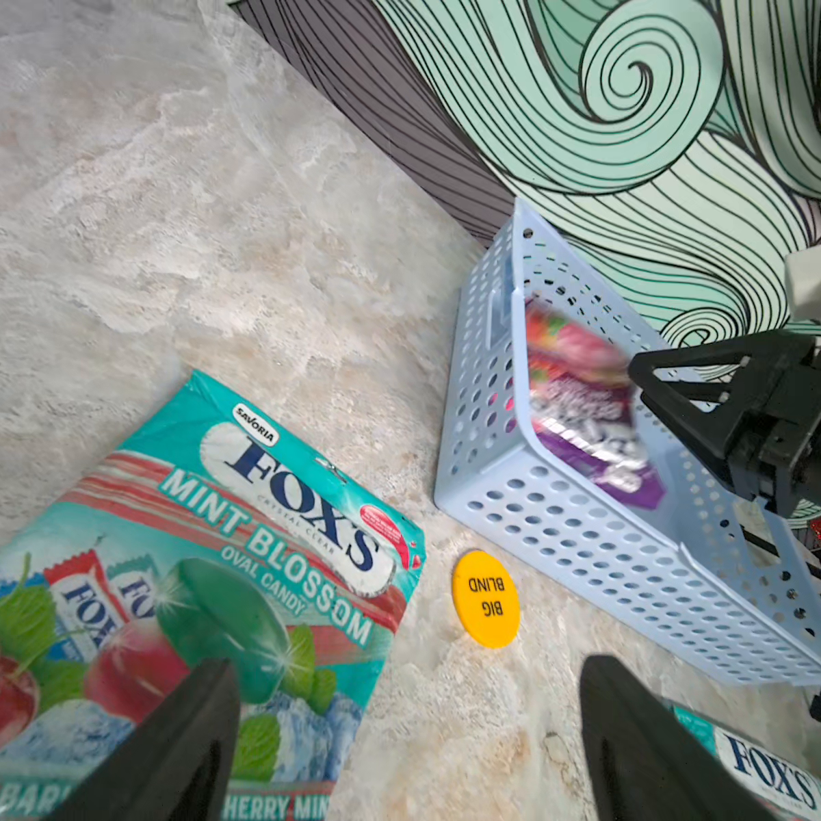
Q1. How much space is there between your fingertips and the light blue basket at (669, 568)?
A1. 9.1 in

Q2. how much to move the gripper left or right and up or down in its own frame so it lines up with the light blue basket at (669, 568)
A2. right 6.0 in and down 4.2 in

